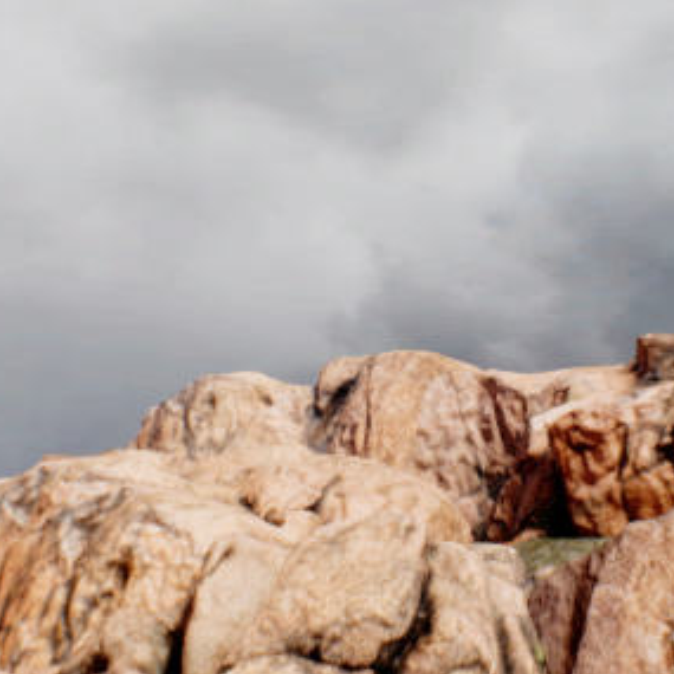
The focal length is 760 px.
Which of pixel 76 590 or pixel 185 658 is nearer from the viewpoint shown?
pixel 185 658

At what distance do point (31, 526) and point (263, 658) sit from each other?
206 feet

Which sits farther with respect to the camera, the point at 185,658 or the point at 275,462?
the point at 275,462

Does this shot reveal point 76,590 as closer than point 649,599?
No

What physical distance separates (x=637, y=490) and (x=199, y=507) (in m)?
35.6

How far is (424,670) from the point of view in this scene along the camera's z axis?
1027 centimetres

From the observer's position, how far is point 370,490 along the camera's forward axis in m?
71.8

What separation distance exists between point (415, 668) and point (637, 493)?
5885cm

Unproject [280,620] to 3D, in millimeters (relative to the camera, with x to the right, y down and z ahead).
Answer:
(-698, 3995, 11435)

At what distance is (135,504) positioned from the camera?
58.7 metres

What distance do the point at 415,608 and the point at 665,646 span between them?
3598 mm

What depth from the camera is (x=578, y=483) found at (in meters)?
69.5

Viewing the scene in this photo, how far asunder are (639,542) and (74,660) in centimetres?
1106

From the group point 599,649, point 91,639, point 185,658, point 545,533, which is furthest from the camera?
point 545,533

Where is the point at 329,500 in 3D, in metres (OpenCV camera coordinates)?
(-0.04, 14.94, 72.87)

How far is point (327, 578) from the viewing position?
11570mm

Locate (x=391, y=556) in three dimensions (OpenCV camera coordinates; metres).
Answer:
(0.89, 3.18, 11.45)

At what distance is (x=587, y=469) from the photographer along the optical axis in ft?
228

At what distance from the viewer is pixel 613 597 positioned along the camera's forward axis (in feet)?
37.6

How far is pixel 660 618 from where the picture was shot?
10961 millimetres

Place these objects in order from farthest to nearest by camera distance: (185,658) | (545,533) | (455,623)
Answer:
(545,533), (185,658), (455,623)

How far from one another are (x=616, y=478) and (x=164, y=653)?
5692 cm

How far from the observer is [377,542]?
11843 mm
